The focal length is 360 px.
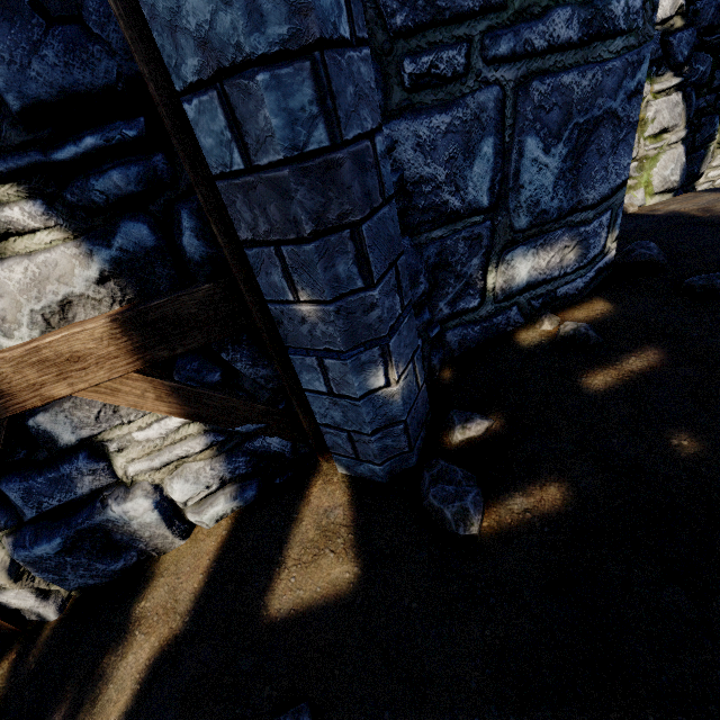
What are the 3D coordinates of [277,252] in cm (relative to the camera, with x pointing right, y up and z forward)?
(-31, 40, 135)

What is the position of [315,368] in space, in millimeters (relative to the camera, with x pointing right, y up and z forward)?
(-208, -39, 1685)

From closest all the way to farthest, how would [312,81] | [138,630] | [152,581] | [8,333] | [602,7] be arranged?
[312,81]
[8,333]
[602,7]
[138,630]
[152,581]

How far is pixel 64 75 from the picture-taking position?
1.24m

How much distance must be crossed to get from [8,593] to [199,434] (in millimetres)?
1515

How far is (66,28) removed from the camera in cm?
121

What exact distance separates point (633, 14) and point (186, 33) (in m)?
2.26

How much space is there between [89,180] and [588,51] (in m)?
2.40

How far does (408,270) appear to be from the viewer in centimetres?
202

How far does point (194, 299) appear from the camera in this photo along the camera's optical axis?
5.34ft

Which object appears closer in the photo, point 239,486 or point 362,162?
point 362,162

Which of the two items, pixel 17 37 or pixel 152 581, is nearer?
pixel 17 37

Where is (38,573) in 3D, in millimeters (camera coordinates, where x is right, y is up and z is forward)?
(-1849, -1227, 2072)

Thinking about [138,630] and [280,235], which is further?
[138,630]

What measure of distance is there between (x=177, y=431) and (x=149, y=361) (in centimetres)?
50

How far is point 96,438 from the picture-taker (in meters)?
1.92

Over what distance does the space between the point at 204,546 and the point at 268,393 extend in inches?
41.7

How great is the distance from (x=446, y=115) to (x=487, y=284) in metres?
0.99

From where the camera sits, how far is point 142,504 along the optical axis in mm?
2055

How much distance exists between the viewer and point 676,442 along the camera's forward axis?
1625 millimetres

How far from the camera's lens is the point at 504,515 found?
1.69 metres

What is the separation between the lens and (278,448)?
87.0 inches

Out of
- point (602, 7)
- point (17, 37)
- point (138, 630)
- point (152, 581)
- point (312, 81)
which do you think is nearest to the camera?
point (312, 81)
